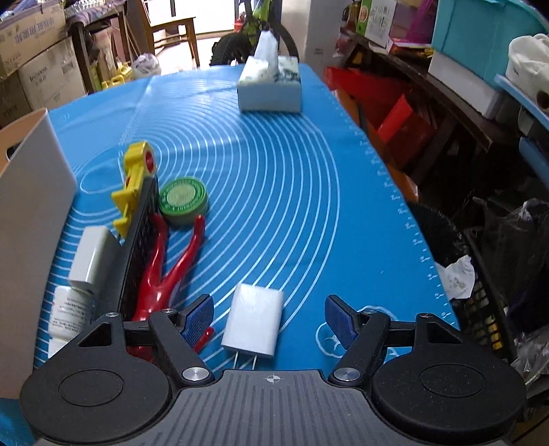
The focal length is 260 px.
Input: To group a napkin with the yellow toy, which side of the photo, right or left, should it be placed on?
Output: left
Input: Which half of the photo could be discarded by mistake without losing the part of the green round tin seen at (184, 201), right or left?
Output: right
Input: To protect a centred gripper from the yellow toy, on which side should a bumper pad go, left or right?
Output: left
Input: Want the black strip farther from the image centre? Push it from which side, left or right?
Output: right
